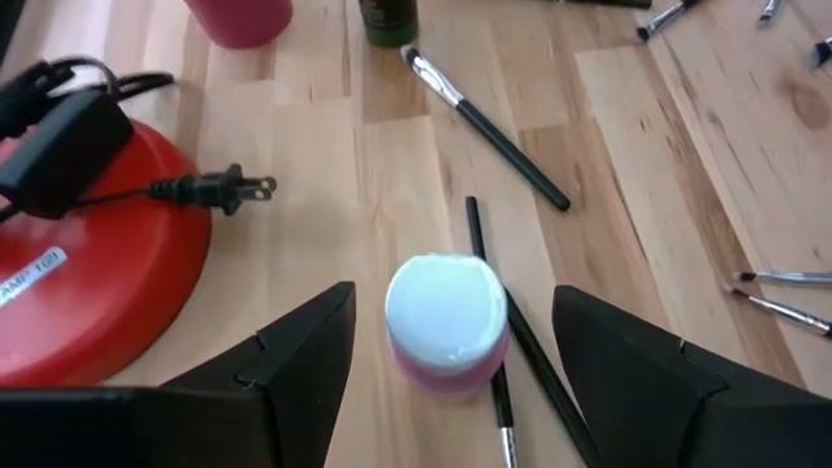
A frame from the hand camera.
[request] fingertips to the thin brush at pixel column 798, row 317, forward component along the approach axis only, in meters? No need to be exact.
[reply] 0.06 m along the approach axis.
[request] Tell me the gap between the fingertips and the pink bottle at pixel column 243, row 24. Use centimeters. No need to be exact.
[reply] The pink bottle at pixel column 243, row 24 is 24 cm away.
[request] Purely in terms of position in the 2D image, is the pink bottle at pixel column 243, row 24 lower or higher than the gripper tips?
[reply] The pink bottle at pixel column 243, row 24 is higher in the 2D image.
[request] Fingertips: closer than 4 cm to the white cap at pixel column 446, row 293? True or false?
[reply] true
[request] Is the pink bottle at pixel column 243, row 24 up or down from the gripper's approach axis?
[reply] Shift up.
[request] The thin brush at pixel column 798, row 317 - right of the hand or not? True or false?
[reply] true
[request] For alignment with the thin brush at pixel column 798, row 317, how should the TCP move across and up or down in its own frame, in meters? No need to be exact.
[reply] Move 0.15 m right and 0.04 m down.
